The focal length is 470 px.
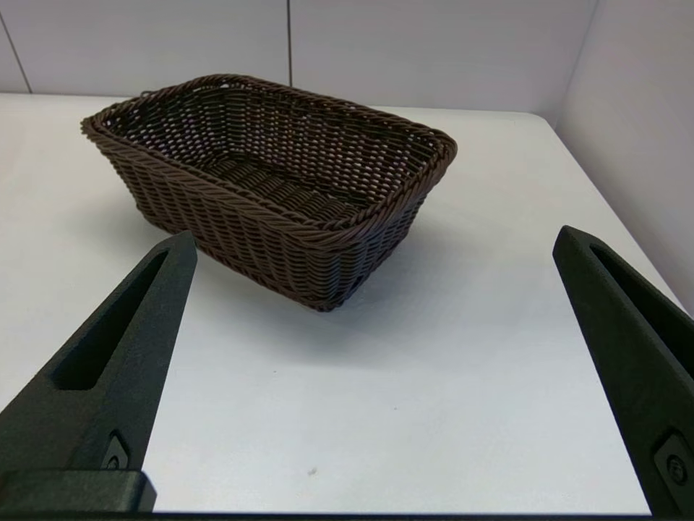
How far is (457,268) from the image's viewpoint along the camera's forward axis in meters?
0.436

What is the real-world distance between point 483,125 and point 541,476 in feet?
1.786

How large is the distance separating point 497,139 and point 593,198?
172mm

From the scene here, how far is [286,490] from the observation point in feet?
0.881

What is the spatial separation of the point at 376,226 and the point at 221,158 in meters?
0.293

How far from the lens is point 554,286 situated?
421mm

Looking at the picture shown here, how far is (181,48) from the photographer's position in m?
0.670

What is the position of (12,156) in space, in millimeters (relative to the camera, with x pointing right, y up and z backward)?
(-432, 134, -585)

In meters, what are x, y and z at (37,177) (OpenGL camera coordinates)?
(-0.373, 0.100, -0.547)

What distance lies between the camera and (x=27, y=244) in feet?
1.452

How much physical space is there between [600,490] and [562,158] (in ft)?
1.515

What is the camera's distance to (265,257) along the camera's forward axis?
14.31 inches

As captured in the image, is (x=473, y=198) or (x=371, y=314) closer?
(x=371, y=314)

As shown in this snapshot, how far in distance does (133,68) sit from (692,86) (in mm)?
704

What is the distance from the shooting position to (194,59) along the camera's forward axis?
67.8 centimetres

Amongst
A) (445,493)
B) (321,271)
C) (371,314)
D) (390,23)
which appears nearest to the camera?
(445,493)

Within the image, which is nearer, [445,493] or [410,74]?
[445,493]

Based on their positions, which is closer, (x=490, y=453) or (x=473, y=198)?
(x=490, y=453)

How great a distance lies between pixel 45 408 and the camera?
0.234 ft

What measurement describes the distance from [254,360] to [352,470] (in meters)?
0.108

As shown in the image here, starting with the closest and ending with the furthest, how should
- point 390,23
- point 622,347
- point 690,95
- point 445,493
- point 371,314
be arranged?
point 622,347 < point 445,493 < point 371,314 < point 690,95 < point 390,23

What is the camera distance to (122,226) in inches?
18.56

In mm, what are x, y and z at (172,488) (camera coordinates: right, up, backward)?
(-102, -133, -267)
